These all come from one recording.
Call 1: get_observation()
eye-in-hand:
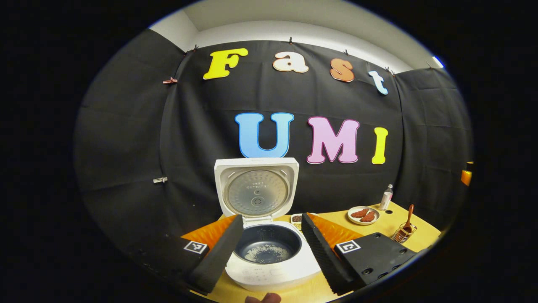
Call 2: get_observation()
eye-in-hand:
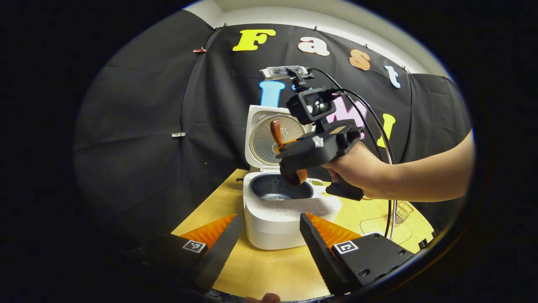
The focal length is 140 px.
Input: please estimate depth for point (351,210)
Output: 18.8 inches
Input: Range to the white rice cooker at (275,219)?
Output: 8.9 inches
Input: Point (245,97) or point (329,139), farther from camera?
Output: Point (245,97)
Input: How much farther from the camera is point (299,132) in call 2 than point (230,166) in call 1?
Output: 5.1 inches
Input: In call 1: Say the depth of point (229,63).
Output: 26.4 inches
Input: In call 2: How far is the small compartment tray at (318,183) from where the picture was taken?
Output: 29.3 inches
